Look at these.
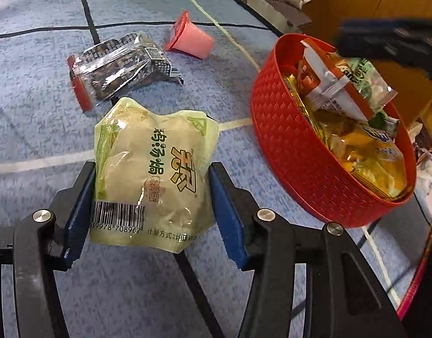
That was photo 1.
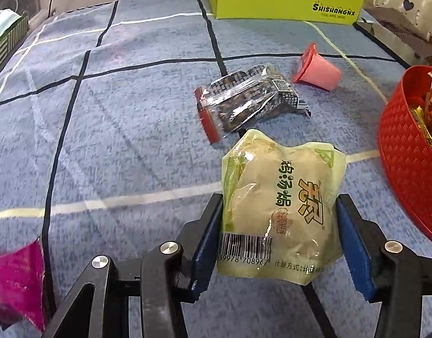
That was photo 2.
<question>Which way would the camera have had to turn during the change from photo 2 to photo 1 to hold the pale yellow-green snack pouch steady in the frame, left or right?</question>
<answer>left</answer>
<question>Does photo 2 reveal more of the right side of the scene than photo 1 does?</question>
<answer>no</answer>
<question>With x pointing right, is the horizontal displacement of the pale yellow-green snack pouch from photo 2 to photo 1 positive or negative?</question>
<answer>negative</answer>
